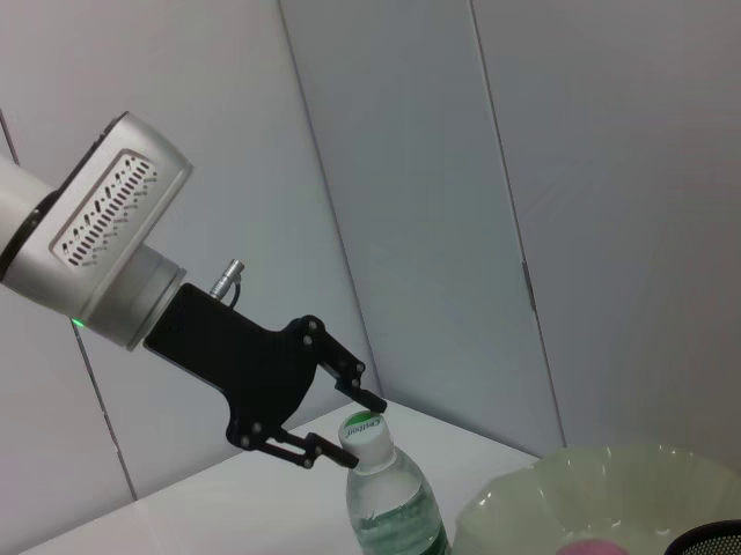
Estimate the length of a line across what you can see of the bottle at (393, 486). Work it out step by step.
Actual size ≈ 5.8 cm
Opposite edges: (347, 500), (424, 477)
Apparent size = sqrt((424 - 347)^2 + (500 - 477)^2) = 80 px
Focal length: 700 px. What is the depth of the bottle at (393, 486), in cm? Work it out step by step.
Distance from the camera = focal length * actual size / apparent size = 700 * 5.8 / 80 = 50.8 cm
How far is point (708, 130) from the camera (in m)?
0.434
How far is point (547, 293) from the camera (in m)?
0.615
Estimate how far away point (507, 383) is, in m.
0.717
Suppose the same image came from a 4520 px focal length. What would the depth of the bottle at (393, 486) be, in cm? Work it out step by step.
Distance from the camera = focal length * actual size / apparent size = 4520 * 5.8 / 80 = 327.7 cm
